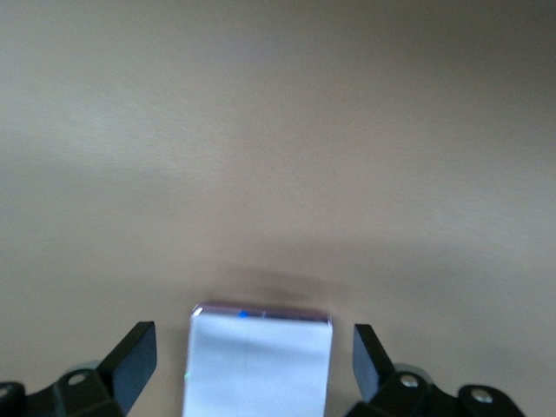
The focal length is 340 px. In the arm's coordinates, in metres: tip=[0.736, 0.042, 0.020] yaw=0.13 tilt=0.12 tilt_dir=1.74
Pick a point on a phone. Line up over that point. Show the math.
Phone: pixel (260, 365)
Going straight down, the gripper lands at: (259, 325)
Error right in the picture ≈ 0.000 m
Error up in the picture ≈ -0.021 m
Picture right, in the arm's axes = (cos(yaw), sin(yaw)) = (cos(0.13), sin(0.13)) = (0.992, 0.130)
Picture up, in the arm's axes = (-sin(yaw), cos(yaw)) = (-0.130, 0.992)
Move = error right * picture right + error up * picture up = 0.000 * (0.992, 0.130) + (-0.021) * (-0.130, 0.992) = (0.003, -0.021) m
Target = tip + move = (0.736, 0.042) + (0.003, -0.021) = (0.739, 0.021) m
Length of the move = sqrt(0.003^2 + (-0.021)^2) = 0.021 m
Already lined up (within 0.02 m)? 0.021 >= 0.02, so no
